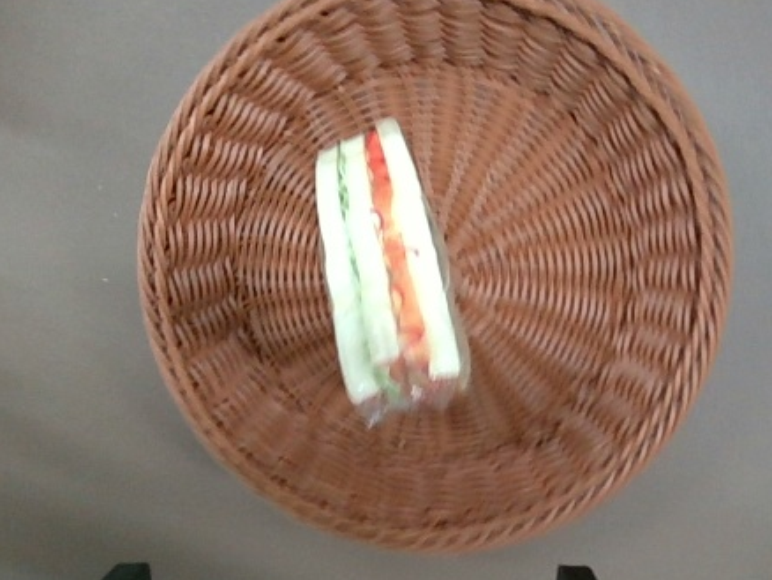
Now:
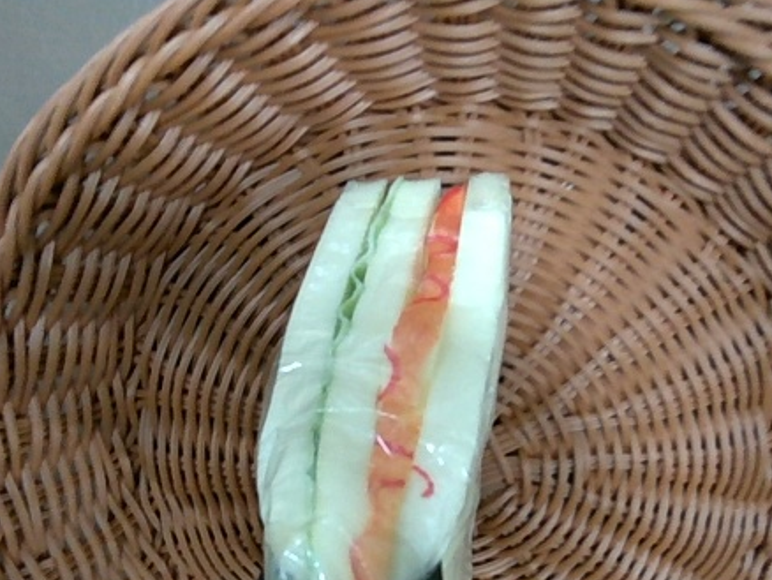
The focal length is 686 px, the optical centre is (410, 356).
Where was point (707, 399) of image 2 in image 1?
[559, 183]
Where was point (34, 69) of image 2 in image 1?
[130, 145]
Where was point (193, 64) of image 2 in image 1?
[219, 102]
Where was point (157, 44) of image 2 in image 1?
[200, 98]
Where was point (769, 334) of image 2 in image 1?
[580, 134]
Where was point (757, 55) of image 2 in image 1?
out of view
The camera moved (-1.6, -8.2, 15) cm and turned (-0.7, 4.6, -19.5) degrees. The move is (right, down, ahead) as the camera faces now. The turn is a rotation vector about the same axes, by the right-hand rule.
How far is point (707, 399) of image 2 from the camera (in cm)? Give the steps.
Match in image 1: (559, 183)
Lens distortion: small
Corrected for the turn = (559, 183) rotated by (0.7, -4.6, 19.5) degrees = (553, 227)
Disparity in y = 227 - 399 = -172 px
Pixels from centre = 227 - 356 = -129 px
Depth = (focal length * move down - pixels from centre * move ahead) / disparity = (686 * (-8.2) - (-129) * 15) / (-172) = (-5625.2 - (-1935)) / (-172) = -3690.2 / (-172) = 21.5 cm
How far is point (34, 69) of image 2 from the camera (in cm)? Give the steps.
Match in image 1: (130, 145)
Lens distortion: small
Corrected for the turn = (130, 145) rotated by (0.7, -4.6, 19.5) degrees = (156, 35)
Disparity in x = 156 - 34 = 122 px
Pixels from centre = 156 - 410 = -254 px
Depth = (focal length * move right - pixels from centre * move ahead) / disparity = (686 * (-1.6) - (-254) * 15) / 122 = (-1097.6 - (-3810)) / 122 = 2712.4 / 122 = 22.2 cm
